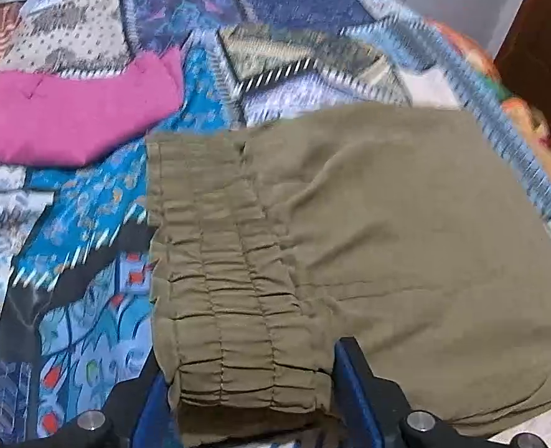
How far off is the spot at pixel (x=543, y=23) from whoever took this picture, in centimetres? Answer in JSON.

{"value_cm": 158.5}

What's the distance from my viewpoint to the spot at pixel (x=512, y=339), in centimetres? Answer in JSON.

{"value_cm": 16.1}

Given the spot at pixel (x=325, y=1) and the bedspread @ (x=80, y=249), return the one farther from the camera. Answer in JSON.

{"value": "spot at pixel (x=325, y=1)"}

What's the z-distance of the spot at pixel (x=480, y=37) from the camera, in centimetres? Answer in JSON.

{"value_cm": 198.8}

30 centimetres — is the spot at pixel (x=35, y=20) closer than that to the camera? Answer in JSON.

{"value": false}

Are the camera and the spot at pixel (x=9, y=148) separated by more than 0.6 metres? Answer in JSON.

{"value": false}

